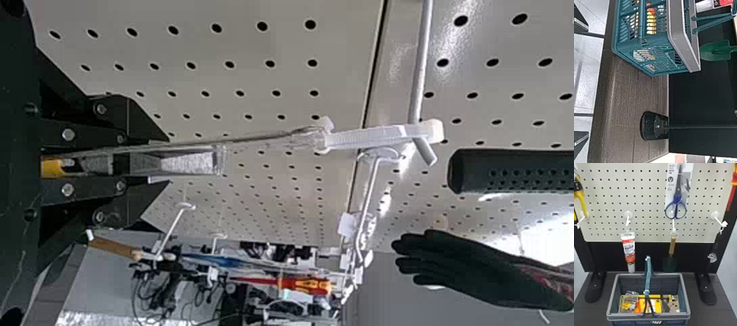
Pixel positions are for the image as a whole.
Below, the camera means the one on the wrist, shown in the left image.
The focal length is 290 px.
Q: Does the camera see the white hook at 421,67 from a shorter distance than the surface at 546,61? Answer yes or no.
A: Yes.
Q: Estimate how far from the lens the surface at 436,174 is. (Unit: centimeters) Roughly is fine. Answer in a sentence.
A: The surface at 436,174 sits 30 centimeters from the camera.
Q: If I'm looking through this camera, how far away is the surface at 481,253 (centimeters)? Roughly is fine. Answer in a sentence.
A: The surface at 481,253 is at a depth of 35 centimeters.
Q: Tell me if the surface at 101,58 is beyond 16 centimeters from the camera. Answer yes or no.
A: Yes.
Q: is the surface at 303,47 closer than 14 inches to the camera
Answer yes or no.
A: Yes.
